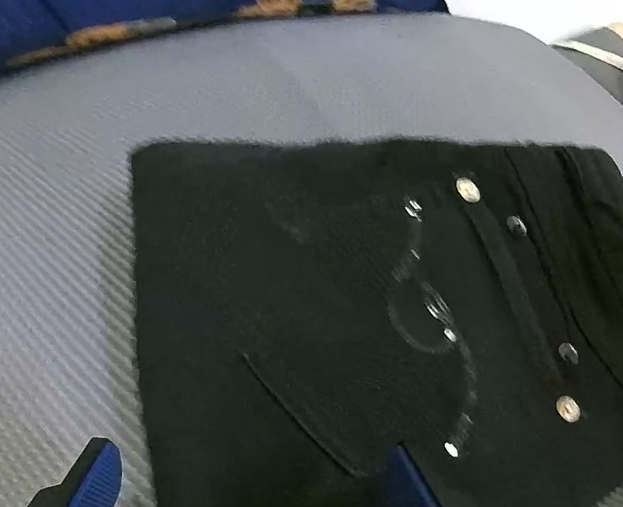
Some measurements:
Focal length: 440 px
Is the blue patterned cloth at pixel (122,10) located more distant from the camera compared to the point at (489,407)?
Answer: yes
